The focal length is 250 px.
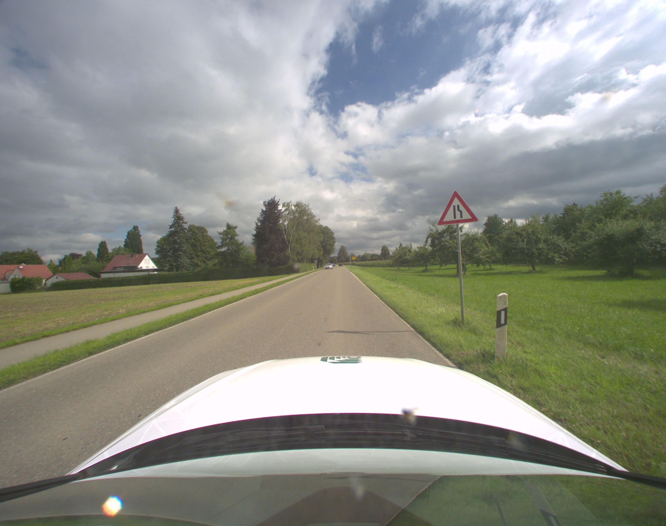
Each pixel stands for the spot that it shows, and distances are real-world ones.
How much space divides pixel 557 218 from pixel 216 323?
63128 millimetres

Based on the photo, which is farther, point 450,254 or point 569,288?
point 450,254

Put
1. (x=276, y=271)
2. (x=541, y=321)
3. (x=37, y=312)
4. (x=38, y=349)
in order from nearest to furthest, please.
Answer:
1. (x=541, y=321)
2. (x=38, y=349)
3. (x=37, y=312)
4. (x=276, y=271)

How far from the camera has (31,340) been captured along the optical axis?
8194 millimetres

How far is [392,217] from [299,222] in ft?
230

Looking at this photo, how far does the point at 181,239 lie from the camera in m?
76.0

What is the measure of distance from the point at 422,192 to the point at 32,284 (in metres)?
116

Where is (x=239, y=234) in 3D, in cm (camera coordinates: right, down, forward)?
(-2838, -770, 7208)

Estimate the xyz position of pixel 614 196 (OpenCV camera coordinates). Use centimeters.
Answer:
(4022, -931, 3621)

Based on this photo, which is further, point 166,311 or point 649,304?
point 166,311

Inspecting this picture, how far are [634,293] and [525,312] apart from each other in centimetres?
903

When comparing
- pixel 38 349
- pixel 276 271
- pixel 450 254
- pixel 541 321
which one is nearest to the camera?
pixel 541 321

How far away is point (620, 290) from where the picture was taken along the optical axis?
11951mm

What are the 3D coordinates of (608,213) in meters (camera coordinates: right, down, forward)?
(38.55, -6.74, 35.43)

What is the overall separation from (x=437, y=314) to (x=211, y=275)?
6910 centimetres

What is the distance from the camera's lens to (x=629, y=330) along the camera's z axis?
4.69 m

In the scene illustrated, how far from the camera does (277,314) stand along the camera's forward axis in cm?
752

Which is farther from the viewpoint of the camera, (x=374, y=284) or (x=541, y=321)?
(x=374, y=284)

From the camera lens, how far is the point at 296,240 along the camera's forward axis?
242ft

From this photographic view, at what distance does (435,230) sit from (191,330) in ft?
20.6

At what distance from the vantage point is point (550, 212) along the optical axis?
58625 millimetres

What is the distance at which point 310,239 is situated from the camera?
77.8 m

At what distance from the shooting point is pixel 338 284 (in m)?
17.4
